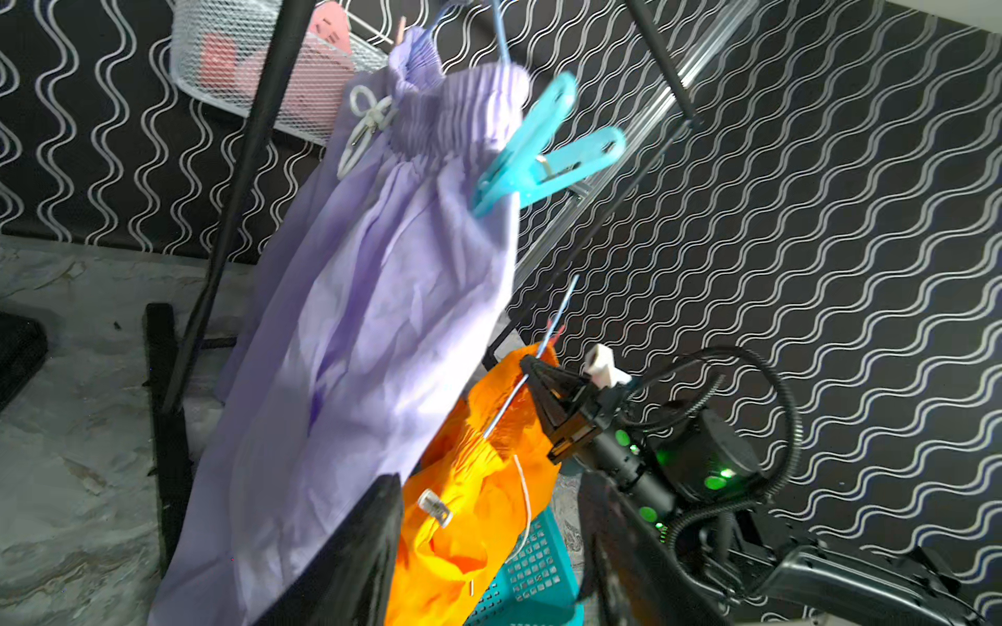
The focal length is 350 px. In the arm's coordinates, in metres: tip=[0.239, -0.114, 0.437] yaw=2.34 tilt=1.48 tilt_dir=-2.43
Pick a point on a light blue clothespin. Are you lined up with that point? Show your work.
Light blue clothespin: at (526, 175)
Spot straight below the gripper: below the picture
Gap right in the picture ≈ -0.029 m
Gap up in the picture ≈ 0.064 m
Picture right, in the arm's axes = (cos(yaw), sin(yaw)) = (cos(2.34), sin(2.34)) = (-0.696, 0.718)
Picture up, in the arm's axes = (-sin(yaw), cos(yaw)) = (-0.718, -0.696)
Move = gap right * picture right + gap up * picture up = -0.029 * (-0.696, 0.718) + 0.064 * (-0.718, -0.696) = (-0.026, -0.065) m
Target = tip + move = (0.239, -0.114) + (-0.026, -0.065) = (0.213, -0.179) m
Distance to move = sqrt((-0.026)^2 + (-0.065)^2) = 0.070 m
Lined up (within 0.02 m)? 0.070 >= 0.02, so no
